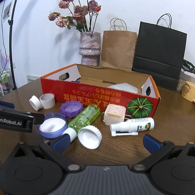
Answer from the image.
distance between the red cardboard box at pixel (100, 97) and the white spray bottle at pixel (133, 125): 101 mm
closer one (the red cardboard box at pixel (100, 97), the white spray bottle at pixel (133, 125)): the white spray bottle
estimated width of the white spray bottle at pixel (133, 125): 35 mm
